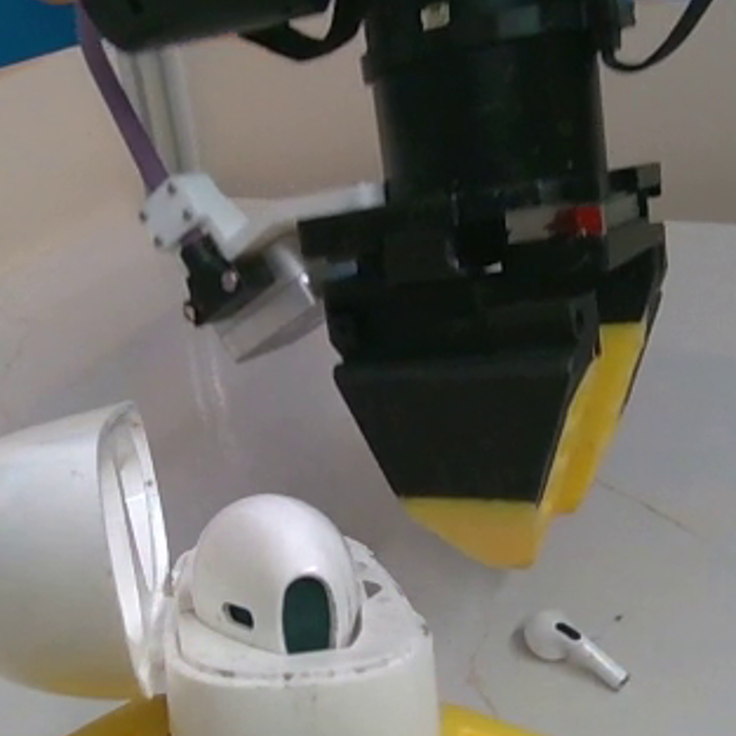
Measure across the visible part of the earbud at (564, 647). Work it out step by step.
True size ≈ 3.2 cm
Endpoints: (530, 618), (614, 690)
Size in the image = √((614 - 530)² + (690 - 618)²) = 111 px
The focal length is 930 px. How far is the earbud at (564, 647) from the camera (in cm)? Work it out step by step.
Depth = focal length × true size / size in the image = 930 × 3.2 / 111 = 26.8 cm
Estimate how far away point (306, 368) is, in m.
0.468
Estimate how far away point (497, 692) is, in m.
0.269
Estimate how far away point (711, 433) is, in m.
0.371
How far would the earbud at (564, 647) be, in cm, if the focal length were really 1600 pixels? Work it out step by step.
Depth = focal length × true size / size in the image = 1600 × 3.2 / 111 = 46.1 cm
